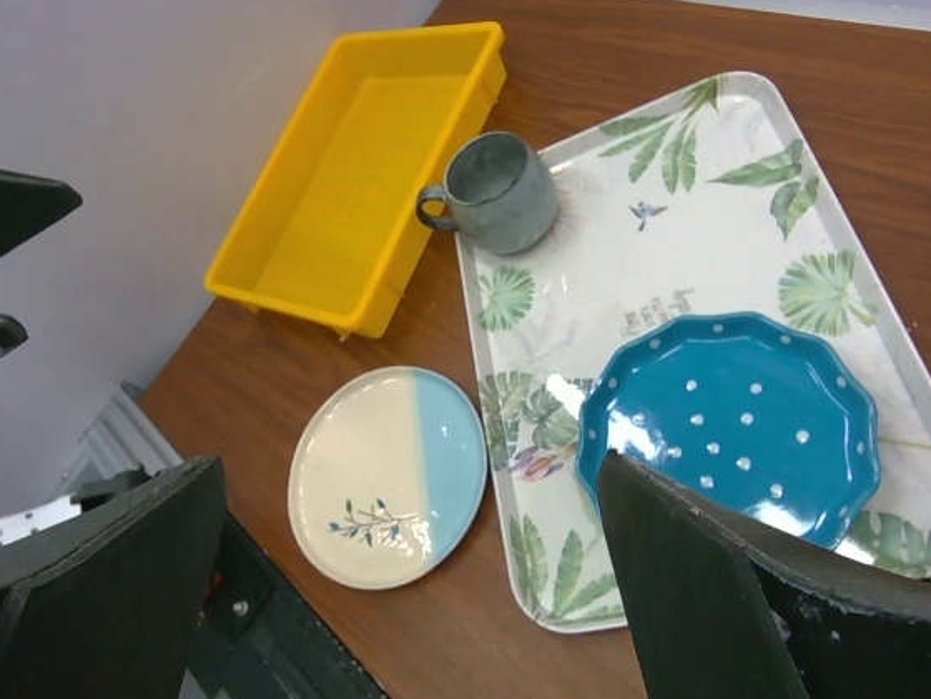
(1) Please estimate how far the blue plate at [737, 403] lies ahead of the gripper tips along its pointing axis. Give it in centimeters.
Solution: Approximately 21.3 centimeters.
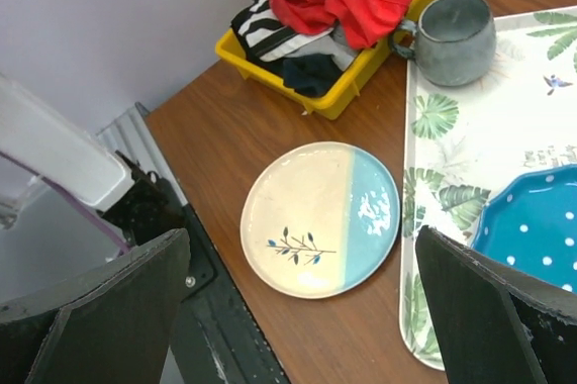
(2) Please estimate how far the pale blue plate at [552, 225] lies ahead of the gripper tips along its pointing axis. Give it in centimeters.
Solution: Approximately 14.8 centimeters.
